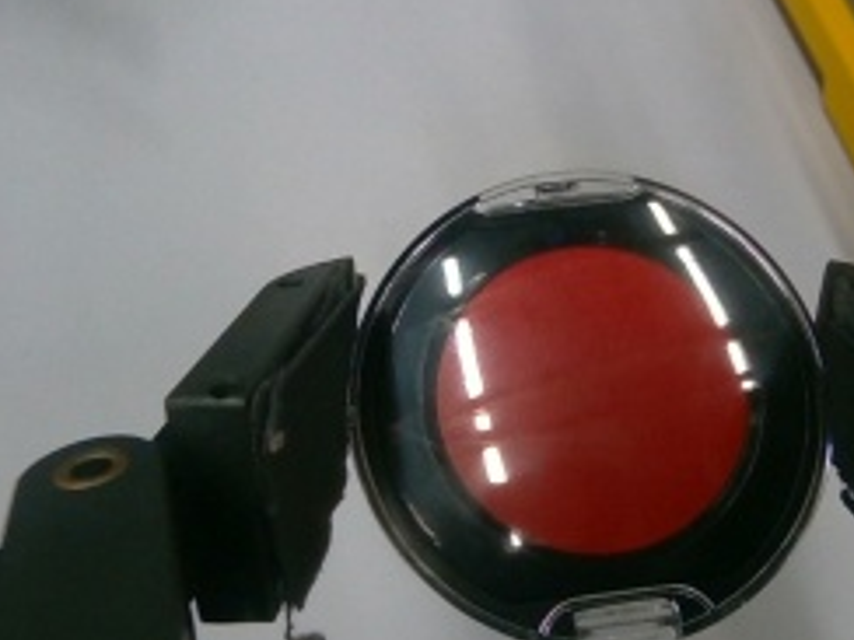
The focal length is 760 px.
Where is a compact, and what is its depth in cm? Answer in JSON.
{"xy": [593, 407], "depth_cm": 8.2}
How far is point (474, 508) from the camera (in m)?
0.08
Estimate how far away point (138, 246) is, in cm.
25.5
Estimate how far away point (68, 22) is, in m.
0.29
